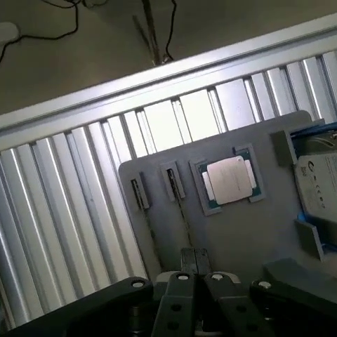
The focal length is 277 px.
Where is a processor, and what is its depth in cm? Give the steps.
Location: (229, 181)
Edge pixels: (204, 186), (255, 174)
Apparent span = √((255 − 204)² + (186 − 174)²) = 52 px
Physical span ≈ 5.2 cm
Distance = focal length × physical span ÷ apparent span = 277 × 5.2 ÷ 52 = 27.7 cm
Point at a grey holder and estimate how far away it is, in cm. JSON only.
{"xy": [243, 232], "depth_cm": 28.6}
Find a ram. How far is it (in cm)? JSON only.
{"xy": [182, 214], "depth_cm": 28.5}
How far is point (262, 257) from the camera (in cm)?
28.7
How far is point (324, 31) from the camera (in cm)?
29.2
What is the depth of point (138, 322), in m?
0.097
